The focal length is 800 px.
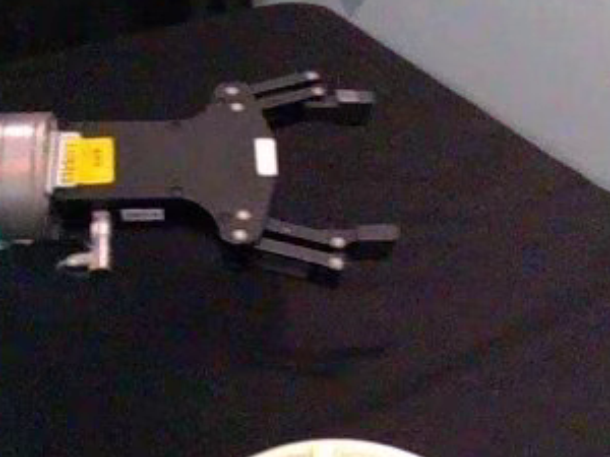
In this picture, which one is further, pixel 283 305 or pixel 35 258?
pixel 35 258

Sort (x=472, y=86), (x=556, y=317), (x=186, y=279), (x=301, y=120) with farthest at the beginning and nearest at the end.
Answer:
1. (x=472, y=86)
2. (x=186, y=279)
3. (x=556, y=317)
4. (x=301, y=120)

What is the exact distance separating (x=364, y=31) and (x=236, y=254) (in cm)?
49.5

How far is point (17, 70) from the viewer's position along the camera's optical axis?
739 millimetres

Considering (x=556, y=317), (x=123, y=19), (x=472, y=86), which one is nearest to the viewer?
(x=556, y=317)

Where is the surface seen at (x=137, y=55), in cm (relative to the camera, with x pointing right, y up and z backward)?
(-15.9, 16.3, -75.4)

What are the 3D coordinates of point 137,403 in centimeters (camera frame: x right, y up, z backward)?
(-8.7, -9.1, -41.3)

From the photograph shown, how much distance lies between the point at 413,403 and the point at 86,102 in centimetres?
41.9

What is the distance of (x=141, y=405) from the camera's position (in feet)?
1.352

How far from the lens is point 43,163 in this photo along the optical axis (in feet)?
1.092

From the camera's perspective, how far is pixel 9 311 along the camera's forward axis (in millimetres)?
471

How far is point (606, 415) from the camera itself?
40.0cm

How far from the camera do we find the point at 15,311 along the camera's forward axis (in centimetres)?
47.1

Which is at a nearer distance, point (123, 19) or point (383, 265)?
point (383, 265)

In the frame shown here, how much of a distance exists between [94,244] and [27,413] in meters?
0.127

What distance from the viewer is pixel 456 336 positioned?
1.470 feet

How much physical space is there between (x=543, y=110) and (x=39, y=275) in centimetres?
37.7

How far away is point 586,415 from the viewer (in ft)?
1.314

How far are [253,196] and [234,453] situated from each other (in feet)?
0.431

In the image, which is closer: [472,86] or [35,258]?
[35,258]

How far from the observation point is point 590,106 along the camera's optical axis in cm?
55.6

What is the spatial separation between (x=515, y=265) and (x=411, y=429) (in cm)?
14.6

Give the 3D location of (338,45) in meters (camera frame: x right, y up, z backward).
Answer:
(0.031, 0.172, -0.756)
